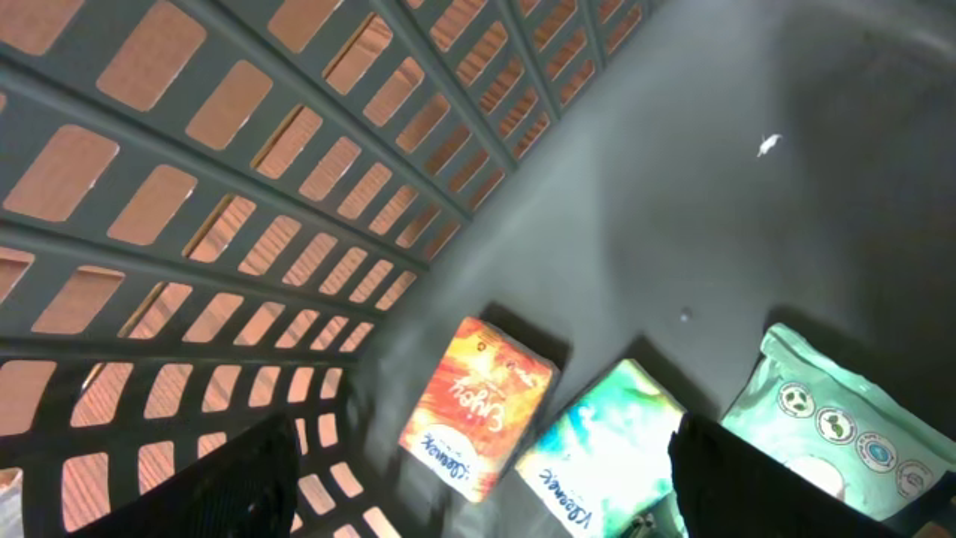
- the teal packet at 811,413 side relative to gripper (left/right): right
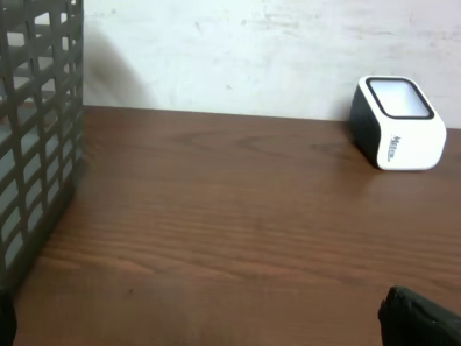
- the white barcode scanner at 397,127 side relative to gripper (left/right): right
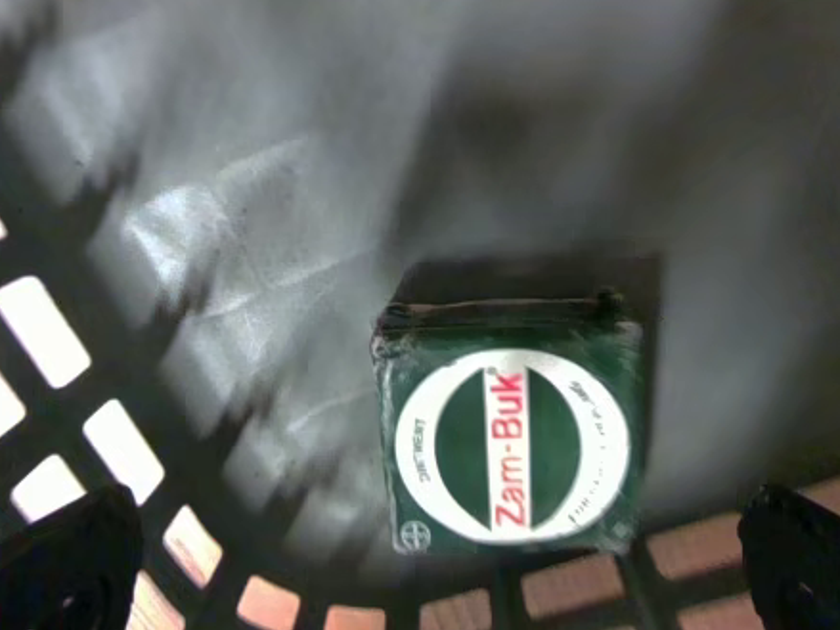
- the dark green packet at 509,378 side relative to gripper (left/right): right
